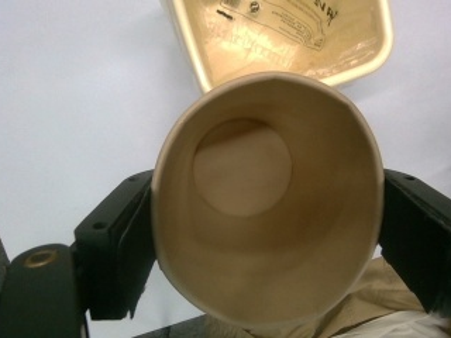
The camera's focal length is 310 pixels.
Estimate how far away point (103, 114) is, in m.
0.352
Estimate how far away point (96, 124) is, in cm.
35.3
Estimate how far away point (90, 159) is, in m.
0.358
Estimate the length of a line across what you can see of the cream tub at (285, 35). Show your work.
Physical span ≈ 15.3 cm
Opposite edges: (186, 46), (391, 46)
Span in the image = 391 - 186 = 205 px
